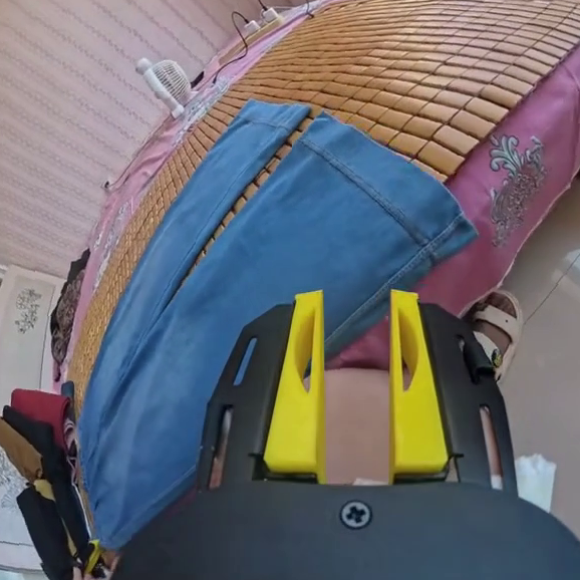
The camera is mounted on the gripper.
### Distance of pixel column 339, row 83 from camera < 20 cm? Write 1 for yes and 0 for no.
0

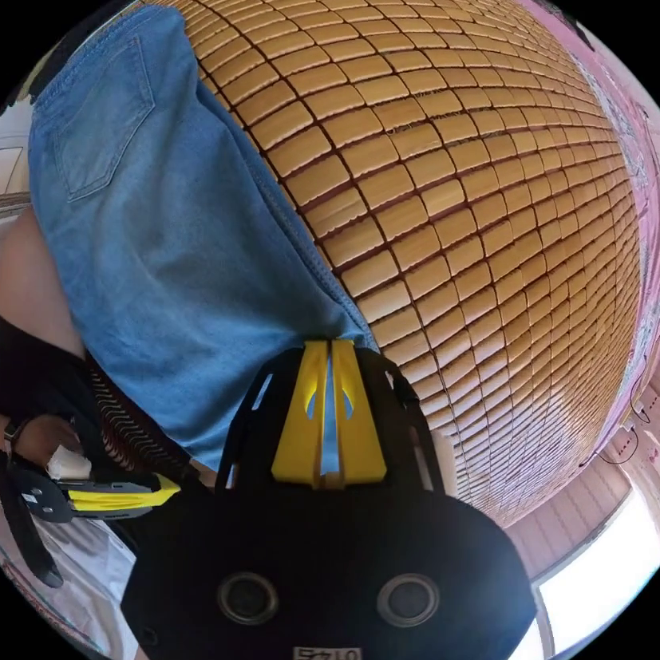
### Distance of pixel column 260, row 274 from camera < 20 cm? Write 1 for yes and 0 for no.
1

